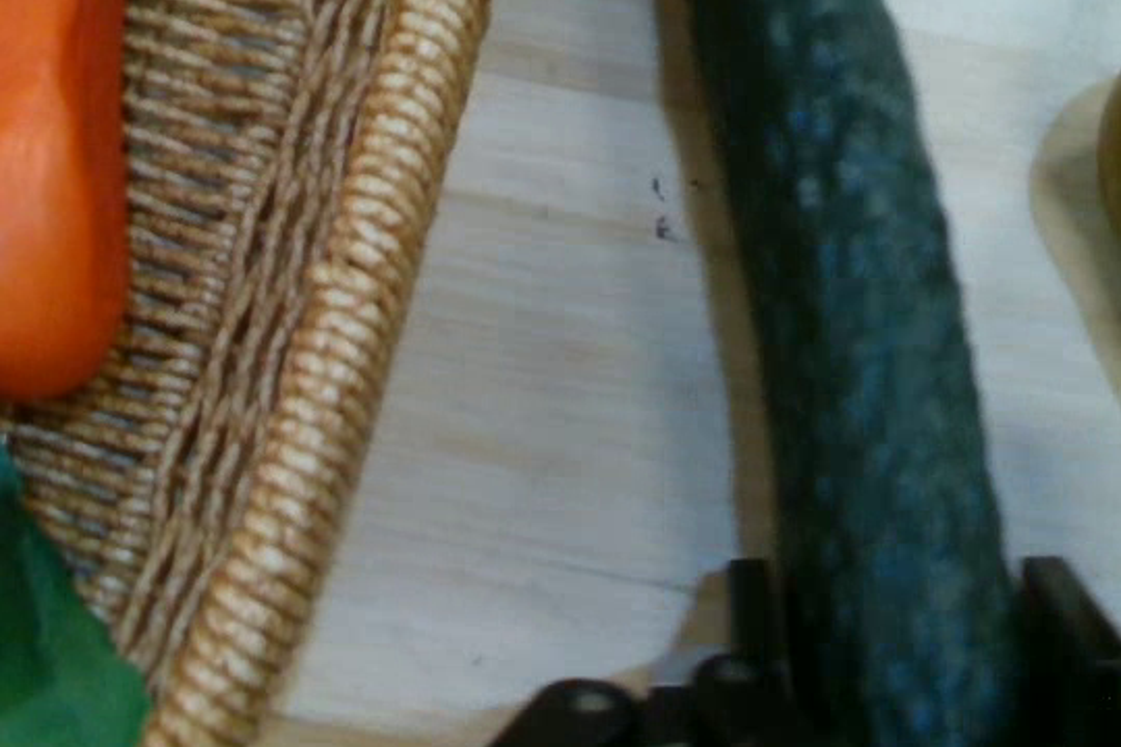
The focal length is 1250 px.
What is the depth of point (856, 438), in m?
0.162
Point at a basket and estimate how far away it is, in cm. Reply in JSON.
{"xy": [302, 46], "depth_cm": 22.1}
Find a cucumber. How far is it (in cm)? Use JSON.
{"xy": [906, 648], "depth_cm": 15.2}
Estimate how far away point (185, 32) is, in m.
0.222
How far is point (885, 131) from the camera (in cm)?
17.8
